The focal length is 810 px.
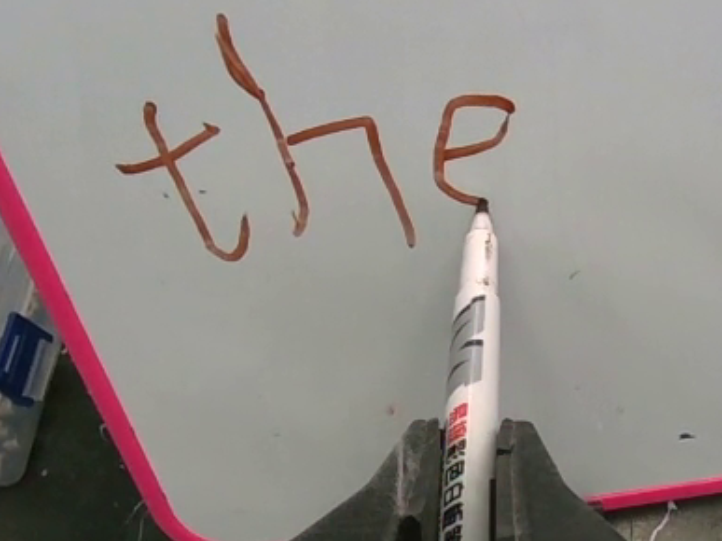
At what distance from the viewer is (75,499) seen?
303mm

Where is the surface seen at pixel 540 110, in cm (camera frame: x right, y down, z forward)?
(4.1, -3.6, 18.4)

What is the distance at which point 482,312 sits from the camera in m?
0.165

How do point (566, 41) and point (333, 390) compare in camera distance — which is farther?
point (333, 390)

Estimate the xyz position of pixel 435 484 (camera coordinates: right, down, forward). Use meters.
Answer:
(0.012, 0.033, 0.123)

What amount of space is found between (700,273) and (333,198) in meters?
0.096

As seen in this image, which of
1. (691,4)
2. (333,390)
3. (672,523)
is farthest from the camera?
(672,523)

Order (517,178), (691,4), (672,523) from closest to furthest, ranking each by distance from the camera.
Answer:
(691,4) → (517,178) → (672,523)

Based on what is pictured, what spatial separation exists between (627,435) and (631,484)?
0.020 meters

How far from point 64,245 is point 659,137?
0.470 ft

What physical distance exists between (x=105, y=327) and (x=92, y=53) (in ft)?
0.227

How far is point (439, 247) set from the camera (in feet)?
0.666

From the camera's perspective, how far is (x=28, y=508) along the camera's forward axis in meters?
0.305

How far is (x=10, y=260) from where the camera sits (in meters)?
0.304

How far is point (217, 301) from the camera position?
0.214 m

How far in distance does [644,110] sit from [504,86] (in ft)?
0.109

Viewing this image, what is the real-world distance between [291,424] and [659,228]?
11.4cm

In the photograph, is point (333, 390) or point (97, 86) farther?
point (333, 390)

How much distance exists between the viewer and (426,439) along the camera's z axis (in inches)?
5.04

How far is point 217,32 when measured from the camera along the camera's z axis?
0.182m

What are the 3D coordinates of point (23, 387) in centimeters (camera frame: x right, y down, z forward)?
(-11.2, 4.0, 29.5)

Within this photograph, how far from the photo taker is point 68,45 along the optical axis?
18.6 centimetres

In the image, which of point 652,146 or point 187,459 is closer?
point 652,146
